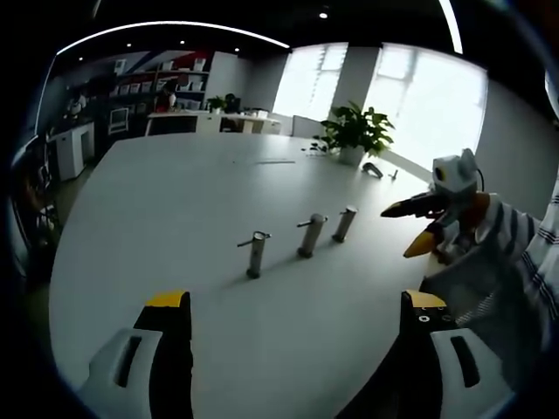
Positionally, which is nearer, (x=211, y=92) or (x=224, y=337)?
(x=224, y=337)

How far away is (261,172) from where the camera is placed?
528 millimetres

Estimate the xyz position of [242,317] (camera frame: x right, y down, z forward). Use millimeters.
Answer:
(-51, 106, 163)

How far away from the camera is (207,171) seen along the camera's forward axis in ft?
1.473

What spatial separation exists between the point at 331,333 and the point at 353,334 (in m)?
0.027

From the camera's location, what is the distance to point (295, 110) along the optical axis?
3518 millimetres

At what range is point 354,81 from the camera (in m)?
2.324

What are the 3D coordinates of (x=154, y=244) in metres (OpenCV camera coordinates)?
(-0.192, 0.044, 0.202)

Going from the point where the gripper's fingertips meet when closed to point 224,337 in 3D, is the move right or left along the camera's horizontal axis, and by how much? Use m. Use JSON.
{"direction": "left", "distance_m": 0.068}

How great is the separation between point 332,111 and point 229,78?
5.008m

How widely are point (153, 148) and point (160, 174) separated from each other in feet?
0.964

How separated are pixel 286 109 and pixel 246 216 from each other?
4.134 m

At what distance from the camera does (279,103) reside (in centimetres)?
383.7

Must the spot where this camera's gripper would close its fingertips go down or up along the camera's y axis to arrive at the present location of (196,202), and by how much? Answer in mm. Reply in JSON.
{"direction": "up", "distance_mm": 78}

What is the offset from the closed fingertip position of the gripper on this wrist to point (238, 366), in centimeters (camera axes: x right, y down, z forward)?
(-5.1, 7.7, 0.1)

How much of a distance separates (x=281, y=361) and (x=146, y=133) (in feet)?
10.880

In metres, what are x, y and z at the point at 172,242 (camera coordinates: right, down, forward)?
(-0.168, 0.041, 0.219)

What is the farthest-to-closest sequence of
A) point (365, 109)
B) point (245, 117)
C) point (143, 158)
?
point (245, 117) > point (365, 109) > point (143, 158)

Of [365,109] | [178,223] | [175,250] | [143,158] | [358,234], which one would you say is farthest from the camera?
[365,109]

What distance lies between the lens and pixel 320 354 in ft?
0.469

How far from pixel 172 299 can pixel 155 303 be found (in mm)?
11

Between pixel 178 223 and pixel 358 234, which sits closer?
pixel 178 223

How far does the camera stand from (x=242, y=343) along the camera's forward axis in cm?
13.8

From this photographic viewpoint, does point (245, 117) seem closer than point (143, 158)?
No

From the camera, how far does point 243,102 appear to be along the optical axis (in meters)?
4.868

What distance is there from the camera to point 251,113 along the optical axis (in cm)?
342.6

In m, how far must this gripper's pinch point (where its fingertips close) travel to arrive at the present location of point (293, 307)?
0.087
